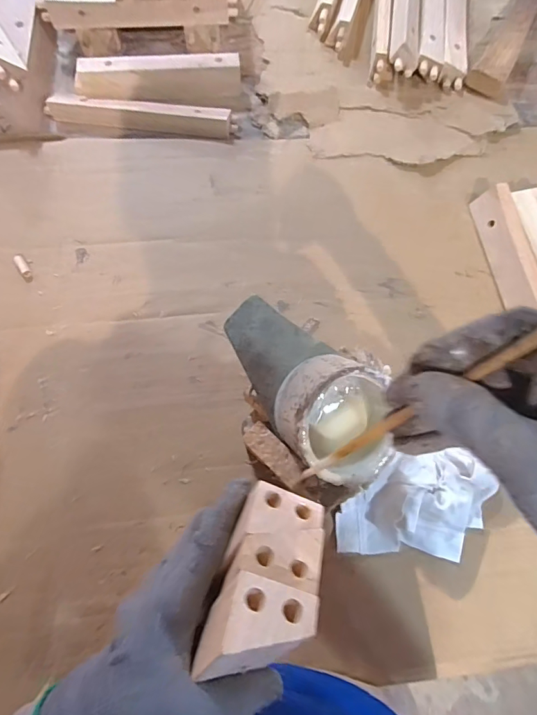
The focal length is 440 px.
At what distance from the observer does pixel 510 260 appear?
1.775 feet

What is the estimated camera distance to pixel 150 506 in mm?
456

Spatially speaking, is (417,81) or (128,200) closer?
(128,200)

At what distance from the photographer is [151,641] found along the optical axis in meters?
0.224

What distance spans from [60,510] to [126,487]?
6.9cm

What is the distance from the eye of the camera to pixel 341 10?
66.2cm

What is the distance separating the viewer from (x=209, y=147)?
613 mm

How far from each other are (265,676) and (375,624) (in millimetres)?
237

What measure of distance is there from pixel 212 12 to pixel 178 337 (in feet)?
1.569

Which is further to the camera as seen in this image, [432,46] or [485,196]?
[432,46]

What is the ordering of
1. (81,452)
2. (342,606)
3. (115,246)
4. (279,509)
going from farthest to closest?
1. (115,246)
2. (81,452)
3. (342,606)
4. (279,509)

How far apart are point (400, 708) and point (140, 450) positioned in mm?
369

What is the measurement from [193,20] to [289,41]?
0.499 feet

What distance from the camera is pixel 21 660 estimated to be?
40.1 centimetres

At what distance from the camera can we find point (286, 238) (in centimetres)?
56.5

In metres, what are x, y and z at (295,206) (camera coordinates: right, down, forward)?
(0.035, -0.200, 0.578)

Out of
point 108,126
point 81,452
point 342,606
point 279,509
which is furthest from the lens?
point 108,126

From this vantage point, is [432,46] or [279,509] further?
[432,46]

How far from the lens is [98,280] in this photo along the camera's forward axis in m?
0.537

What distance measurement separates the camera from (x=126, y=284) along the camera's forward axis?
535mm

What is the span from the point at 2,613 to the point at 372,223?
587 millimetres

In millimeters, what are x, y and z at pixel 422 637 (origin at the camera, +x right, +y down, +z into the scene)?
(148, 268, 419)

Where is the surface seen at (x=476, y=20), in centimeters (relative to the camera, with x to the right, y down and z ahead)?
(33.4, -54.0, 70.0)
